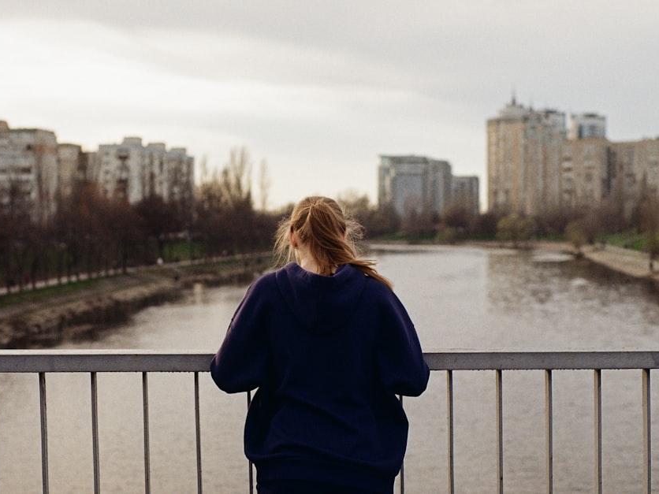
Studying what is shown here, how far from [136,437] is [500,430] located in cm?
1459

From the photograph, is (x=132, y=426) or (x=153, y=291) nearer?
(x=132, y=426)

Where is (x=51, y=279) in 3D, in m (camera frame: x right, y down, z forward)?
(-14.53, 1.69, 44.72)

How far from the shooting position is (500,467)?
255cm

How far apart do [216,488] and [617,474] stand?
21.5ft

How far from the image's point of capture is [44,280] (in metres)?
43.2

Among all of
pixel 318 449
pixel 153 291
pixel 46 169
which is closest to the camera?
pixel 318 449

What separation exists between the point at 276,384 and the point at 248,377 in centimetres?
8

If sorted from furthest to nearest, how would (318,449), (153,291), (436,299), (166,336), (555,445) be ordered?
(153,291), (436,299), (166,336), (555,445), (318,449)

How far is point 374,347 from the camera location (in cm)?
209

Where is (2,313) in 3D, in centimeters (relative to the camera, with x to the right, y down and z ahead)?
(-1229, 252, 3215)

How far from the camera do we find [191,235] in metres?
66.4

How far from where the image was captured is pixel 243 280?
53614 millimetres

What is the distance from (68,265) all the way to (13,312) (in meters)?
12.2

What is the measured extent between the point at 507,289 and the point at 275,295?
138 ft

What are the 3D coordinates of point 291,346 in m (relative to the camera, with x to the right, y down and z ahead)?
(-0.09, 0.24, 2.04)

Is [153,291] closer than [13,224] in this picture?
No

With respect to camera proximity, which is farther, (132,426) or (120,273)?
(120,273)

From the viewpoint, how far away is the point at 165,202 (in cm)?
6459

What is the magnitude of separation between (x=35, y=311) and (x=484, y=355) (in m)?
34.0

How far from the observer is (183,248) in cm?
6666

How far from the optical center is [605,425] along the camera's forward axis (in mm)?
16748

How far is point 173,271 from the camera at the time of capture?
55044 mm
